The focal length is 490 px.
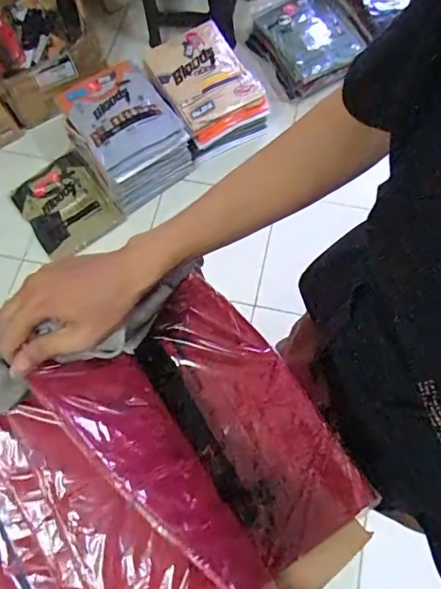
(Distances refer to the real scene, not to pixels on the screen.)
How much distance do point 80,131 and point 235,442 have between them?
1.259 m

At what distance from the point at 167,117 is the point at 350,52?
26.89 inches

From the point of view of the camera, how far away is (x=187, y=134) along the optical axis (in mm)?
1446

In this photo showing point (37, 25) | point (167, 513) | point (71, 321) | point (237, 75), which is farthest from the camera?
point (37, 25)

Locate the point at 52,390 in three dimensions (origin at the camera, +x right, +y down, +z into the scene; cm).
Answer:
(-13.8, 7.7, 41.2)

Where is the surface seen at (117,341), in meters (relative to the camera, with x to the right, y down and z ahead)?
(-0.091, 0.040, 0.435)

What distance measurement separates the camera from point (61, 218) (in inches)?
64.29

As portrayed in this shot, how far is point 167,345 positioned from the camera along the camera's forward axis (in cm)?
51.0

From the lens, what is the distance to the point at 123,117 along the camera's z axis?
146.4 centimetres

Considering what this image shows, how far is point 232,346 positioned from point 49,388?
182 mm

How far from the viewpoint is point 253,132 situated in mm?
1648

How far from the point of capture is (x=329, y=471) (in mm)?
464

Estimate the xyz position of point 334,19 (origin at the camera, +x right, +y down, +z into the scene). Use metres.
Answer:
(0.398, -0.959, 1.606)

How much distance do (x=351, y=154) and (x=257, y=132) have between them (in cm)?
131.4

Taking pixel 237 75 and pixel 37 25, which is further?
pixel 37 25

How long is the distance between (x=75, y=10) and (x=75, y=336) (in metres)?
2.091

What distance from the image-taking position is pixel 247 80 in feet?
4.994

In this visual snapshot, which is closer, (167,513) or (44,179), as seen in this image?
(167,513)

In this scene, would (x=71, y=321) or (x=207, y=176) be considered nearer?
(x=71, y=321)

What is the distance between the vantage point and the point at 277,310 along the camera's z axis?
1.494m

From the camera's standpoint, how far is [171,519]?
1.182 ft

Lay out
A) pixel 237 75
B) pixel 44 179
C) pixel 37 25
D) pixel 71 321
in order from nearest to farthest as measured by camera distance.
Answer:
pixel 71 321 < pixel 237 75 < pixel 44 179 < pixel 37 25

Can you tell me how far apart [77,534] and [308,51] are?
63.80 inches
